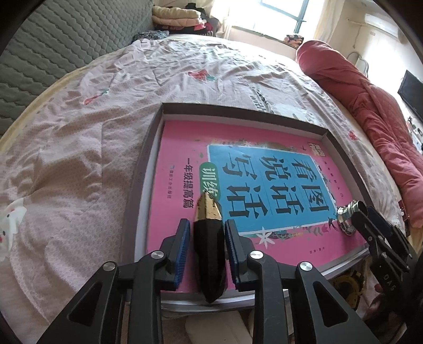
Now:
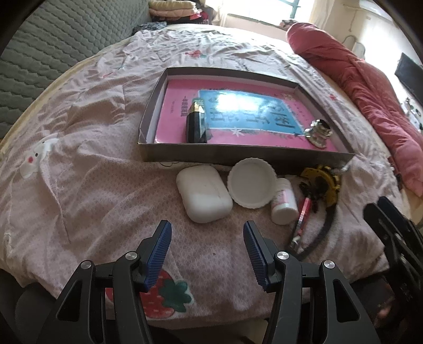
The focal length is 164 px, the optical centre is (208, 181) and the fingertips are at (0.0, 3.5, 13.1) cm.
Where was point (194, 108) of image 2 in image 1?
[207, 209]
